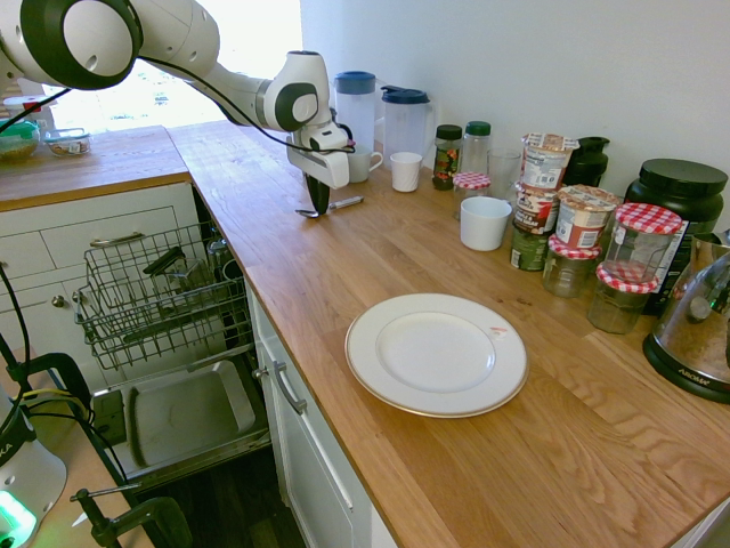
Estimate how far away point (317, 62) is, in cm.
82.5
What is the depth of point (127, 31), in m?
0.455
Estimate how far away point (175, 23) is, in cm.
54.7
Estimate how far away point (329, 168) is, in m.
0.886
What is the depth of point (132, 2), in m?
0.502
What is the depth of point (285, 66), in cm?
80.0
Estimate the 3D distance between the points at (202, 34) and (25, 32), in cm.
21.9
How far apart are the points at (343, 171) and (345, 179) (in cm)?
1.8
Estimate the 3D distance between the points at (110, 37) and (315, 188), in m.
0.599
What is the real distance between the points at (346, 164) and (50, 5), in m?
0.559
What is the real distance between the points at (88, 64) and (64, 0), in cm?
5.4
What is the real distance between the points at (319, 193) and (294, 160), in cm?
10.2
